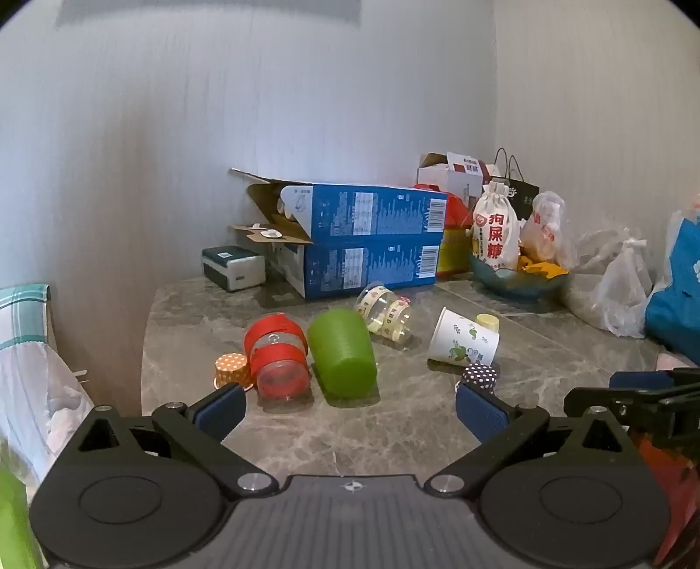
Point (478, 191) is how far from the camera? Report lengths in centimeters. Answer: Somewhere near 89.0 cm.
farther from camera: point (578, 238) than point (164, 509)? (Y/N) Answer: Y
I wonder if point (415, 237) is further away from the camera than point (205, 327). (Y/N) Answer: Y
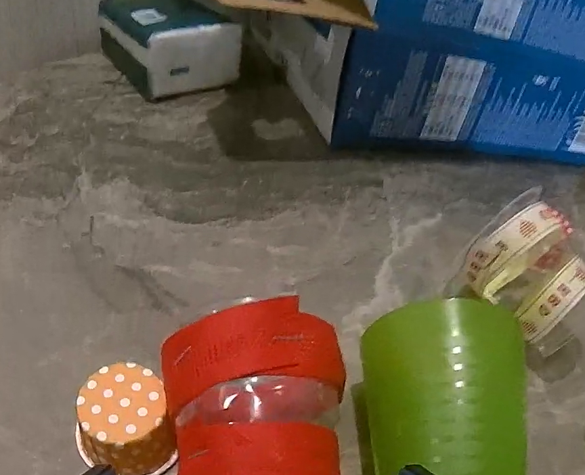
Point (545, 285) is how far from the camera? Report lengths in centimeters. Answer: Somewhere near 24.0 cm.
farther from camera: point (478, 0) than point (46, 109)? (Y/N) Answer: N
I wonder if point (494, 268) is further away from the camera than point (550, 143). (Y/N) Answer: N
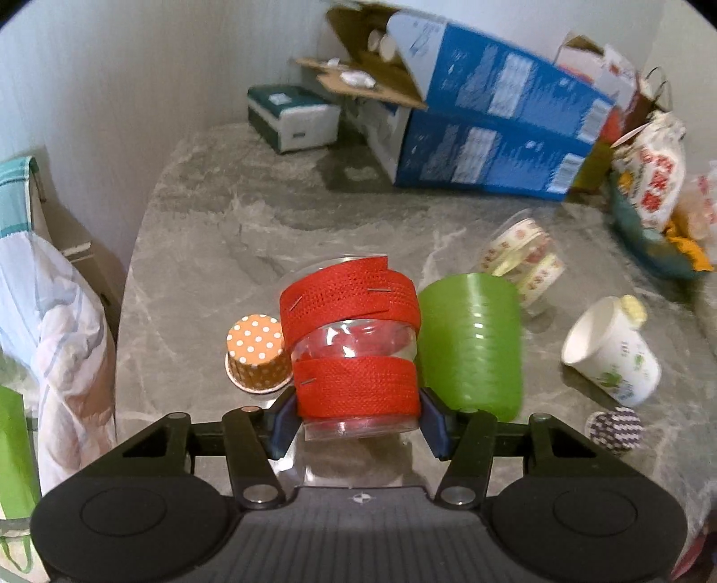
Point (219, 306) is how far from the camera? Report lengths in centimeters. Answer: Somewhere near 23.8 cm.
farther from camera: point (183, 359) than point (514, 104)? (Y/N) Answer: N
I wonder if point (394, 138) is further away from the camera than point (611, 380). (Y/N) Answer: Y
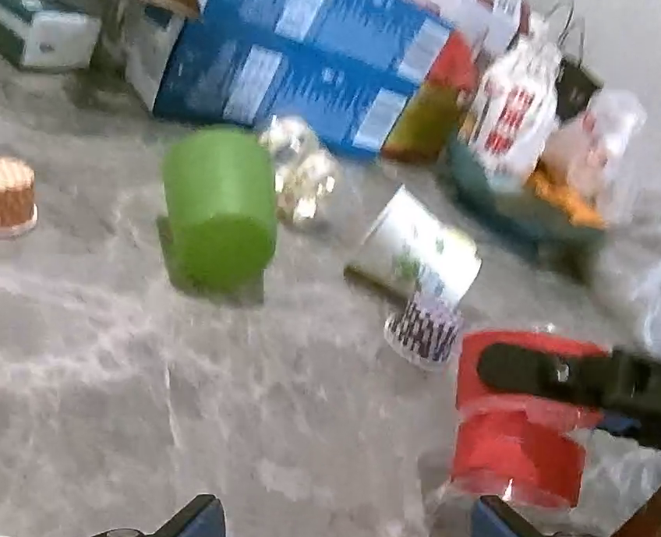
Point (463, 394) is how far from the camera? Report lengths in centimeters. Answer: Somewhere near 22.1 cm.
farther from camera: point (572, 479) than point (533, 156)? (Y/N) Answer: N
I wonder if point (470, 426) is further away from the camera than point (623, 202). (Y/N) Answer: N
